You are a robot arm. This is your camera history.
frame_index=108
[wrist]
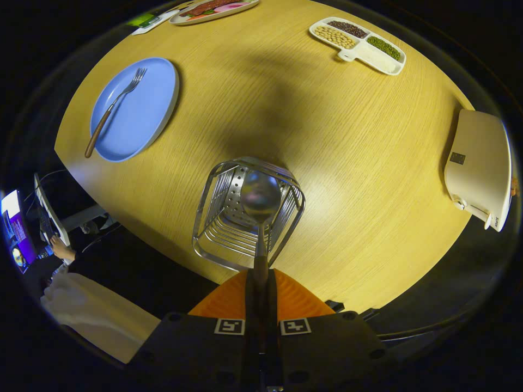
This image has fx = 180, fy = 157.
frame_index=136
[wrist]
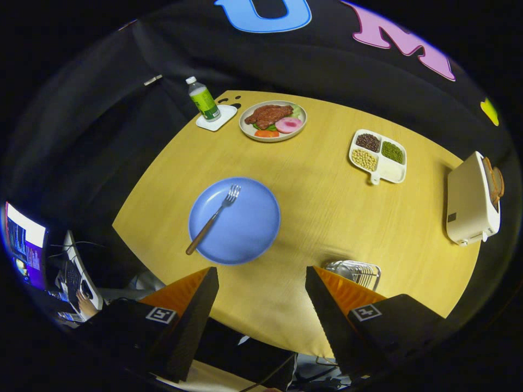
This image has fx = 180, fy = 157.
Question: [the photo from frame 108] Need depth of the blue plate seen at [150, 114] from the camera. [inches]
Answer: 7.9 inches

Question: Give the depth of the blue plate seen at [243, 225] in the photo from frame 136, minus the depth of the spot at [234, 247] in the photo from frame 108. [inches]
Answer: 4.3 inches

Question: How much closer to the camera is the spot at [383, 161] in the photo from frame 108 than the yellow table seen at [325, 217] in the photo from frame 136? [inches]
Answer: 5.6 inches

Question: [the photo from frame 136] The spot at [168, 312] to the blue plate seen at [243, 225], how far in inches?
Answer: 11.7 inches

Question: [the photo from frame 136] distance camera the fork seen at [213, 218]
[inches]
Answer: 14.4 inches

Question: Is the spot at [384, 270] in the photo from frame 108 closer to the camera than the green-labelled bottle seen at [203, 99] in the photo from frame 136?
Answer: yes

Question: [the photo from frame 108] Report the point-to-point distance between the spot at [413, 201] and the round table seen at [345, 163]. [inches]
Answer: 5.7 inches

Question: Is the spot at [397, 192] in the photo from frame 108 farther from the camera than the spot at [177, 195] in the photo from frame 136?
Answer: no

